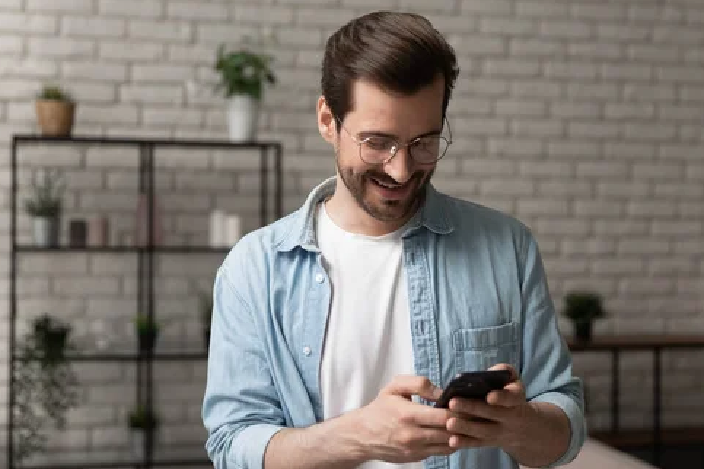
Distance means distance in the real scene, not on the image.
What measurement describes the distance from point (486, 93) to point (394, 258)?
10.3ft

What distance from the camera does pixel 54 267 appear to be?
440 cm

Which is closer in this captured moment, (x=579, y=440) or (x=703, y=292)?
(x=579, y=440)

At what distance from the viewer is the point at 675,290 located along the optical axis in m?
4.93

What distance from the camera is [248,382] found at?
5.44 ft

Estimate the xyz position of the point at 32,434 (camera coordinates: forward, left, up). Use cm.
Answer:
(419, 122, -76)

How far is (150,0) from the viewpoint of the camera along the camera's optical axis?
175 inches

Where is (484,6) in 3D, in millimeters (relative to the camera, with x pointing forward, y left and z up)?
(4733, -574, 987)

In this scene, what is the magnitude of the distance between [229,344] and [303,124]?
9.84 ft

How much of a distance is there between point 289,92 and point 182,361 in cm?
121

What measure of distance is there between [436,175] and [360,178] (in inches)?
122

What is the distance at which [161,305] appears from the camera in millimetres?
4495

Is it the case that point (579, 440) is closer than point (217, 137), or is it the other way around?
point (579, 440)

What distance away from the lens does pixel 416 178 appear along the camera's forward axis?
64.5 inches

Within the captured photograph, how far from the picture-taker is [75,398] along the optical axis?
4.39 meters

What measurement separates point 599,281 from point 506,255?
328 cm

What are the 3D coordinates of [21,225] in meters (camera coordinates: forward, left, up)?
(4.37, 1.31, 0.04)

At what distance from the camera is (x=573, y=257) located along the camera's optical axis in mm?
4840

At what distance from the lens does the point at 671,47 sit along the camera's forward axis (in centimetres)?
491

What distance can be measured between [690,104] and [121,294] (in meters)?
2.65
